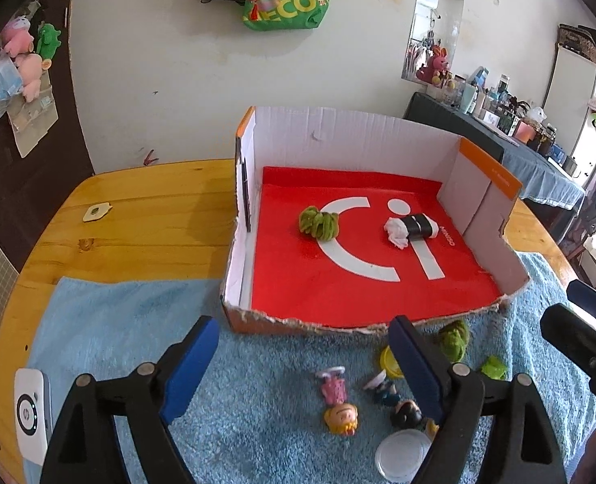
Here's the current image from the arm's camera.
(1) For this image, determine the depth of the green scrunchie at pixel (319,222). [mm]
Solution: 238
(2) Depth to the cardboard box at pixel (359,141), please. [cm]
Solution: 28.4
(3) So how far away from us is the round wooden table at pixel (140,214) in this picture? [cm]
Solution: 28.0
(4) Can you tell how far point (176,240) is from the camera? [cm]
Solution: 25.0
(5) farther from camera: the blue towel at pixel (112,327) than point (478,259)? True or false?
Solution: False.
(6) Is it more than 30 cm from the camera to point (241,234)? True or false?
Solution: False.
